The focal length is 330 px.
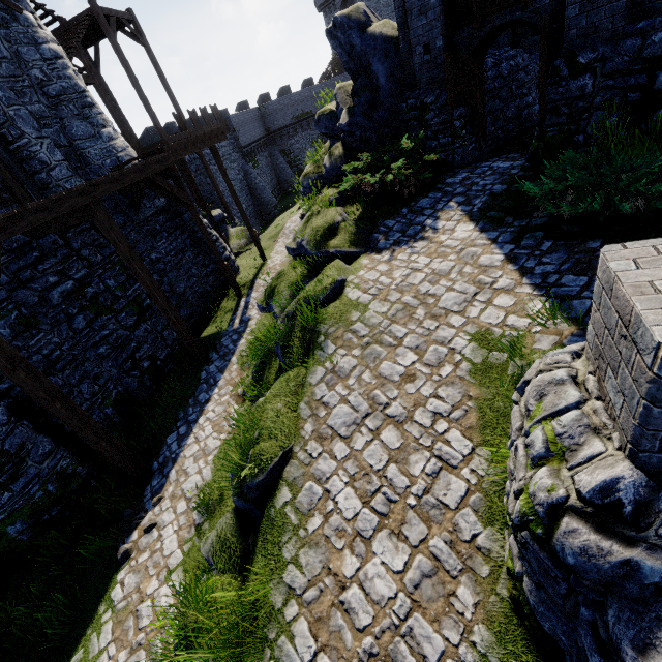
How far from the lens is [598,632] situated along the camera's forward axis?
6.60 ft

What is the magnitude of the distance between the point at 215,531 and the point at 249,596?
124cm

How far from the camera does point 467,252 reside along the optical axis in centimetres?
649

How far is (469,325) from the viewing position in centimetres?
534

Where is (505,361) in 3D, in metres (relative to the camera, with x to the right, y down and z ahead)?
(2.43, 0.43, 4.62)

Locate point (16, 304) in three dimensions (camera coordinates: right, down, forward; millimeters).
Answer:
(-7880, -660, 8281)

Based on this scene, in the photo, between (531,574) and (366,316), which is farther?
(366,316)

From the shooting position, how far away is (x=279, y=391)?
6.06 metres

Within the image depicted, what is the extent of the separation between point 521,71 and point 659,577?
12918 mm

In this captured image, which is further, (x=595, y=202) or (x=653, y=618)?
(x=595, y=202)

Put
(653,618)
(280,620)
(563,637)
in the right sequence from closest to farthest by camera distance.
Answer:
(653,618) → (563,637) → (280,620)

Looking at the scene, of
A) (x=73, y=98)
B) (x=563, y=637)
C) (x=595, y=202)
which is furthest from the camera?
(x=73, y=98)

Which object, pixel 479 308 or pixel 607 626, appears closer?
pixel 607 626

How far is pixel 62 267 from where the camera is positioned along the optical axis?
947 centimetres

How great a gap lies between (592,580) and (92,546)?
27.3ft

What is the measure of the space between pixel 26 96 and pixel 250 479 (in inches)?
514

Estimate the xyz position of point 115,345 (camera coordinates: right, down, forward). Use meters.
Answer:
(-6.59, 0.46, 10.11)

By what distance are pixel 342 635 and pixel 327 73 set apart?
48.7 metres

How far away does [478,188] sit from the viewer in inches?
317

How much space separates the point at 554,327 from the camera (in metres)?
4.42

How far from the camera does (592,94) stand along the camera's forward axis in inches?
259

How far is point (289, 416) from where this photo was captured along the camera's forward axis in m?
5.55

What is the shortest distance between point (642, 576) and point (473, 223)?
21.8ft
